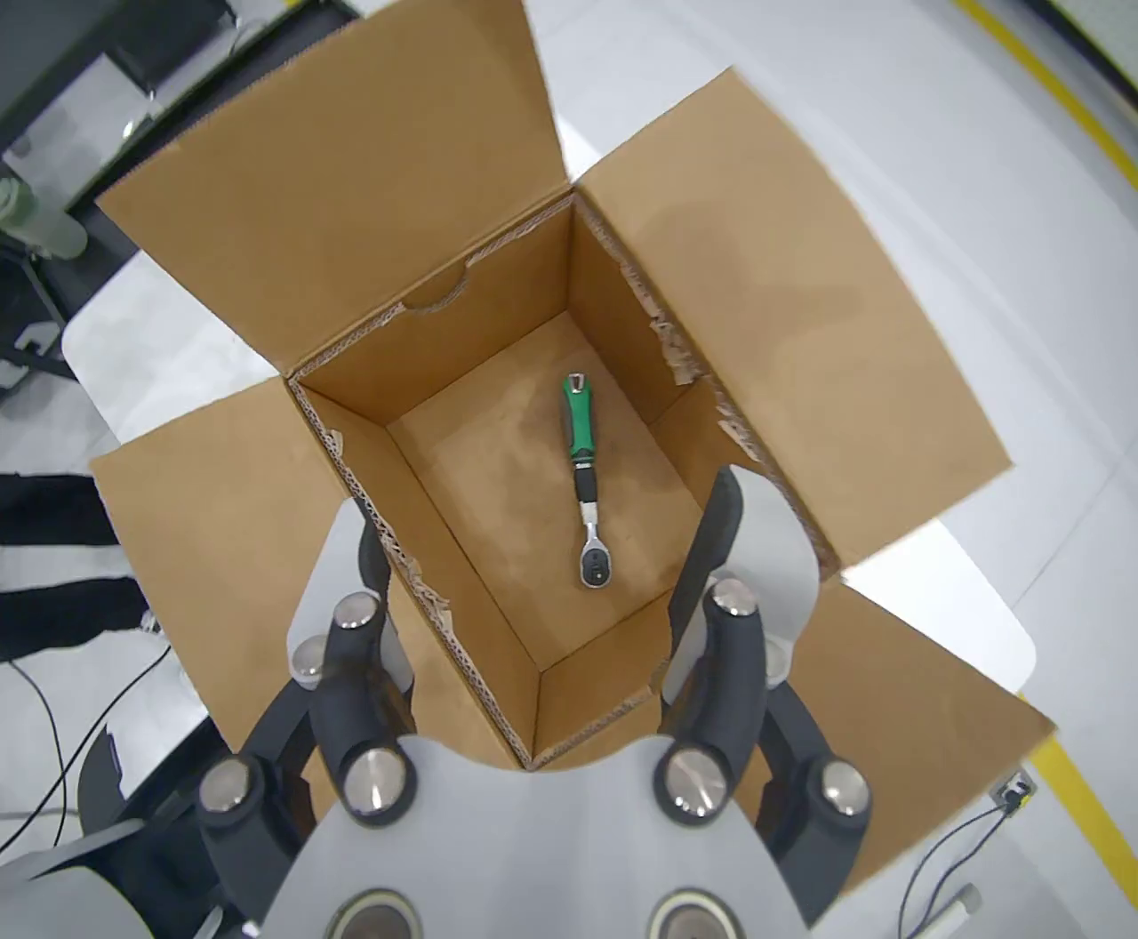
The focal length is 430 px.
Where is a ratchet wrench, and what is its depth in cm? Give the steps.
Position in the image: (584, 480)
Opposite edges: (577, 373), (597, 588)
Size in the image = sqrt((597 - 577)**2 + (588 - 373)**2) = 216 px
True size ~ 20.4 cm
Depth = focal length * true size / size in the image = 430 * 20.4 / 216 = 40.6 cm
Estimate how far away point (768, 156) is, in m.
0.257
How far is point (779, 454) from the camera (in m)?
0.258
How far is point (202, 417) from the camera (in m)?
0.267
